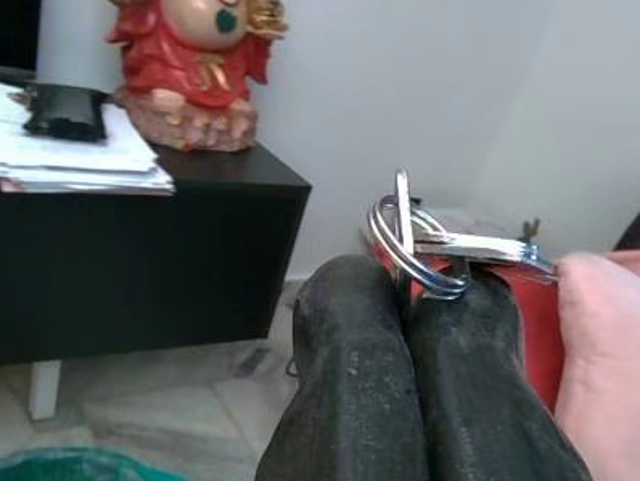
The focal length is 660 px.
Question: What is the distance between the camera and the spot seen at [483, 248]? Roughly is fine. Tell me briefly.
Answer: 4 inches or so.

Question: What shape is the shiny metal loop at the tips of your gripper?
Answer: Round, like a hoop

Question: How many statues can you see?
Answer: One statue

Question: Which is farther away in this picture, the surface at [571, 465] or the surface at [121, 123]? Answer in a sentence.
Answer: The surface at [121, 123] is further.

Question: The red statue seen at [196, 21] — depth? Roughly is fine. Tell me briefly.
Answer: Roughly 46 inches from the viewpoint.

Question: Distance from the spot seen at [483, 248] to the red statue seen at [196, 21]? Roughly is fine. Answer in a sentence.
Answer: I'd say 46 inches.

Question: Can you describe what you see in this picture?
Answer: Your dark gripper fingers are at some shiny metal loops and flat metal pieces near a person's hand, with a red-robed figurine and a stack of papers on a dark cabinet beside a pale wall.

